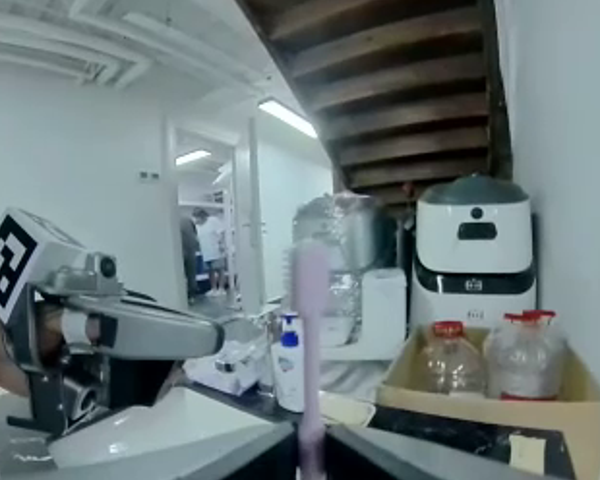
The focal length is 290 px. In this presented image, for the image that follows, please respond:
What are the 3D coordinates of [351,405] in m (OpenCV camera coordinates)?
(0.082, 0.267, 0.422)

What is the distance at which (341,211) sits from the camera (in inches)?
60.85

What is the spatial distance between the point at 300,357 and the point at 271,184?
332.9 centimetres

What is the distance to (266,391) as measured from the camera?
1.664 feet

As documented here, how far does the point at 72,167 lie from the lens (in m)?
1.86

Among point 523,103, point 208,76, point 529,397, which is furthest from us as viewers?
point 208,76

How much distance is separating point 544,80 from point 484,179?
0.49 metres

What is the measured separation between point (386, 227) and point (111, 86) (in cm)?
241.3

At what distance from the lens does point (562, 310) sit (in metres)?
0.80

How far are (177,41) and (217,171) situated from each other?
2.59 m

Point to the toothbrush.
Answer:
(308, 362)

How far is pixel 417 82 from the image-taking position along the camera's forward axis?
5.336 ft

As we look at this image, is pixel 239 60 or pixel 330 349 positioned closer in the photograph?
pixel 330 349

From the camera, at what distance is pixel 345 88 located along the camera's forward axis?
1.86 metres

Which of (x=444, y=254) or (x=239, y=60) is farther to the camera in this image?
(x=239, y=60)

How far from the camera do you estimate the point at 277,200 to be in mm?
3712

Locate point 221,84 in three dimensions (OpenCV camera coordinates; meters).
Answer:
(-0.733, -1.467, 2.585)

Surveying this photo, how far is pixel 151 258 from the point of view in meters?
2.37
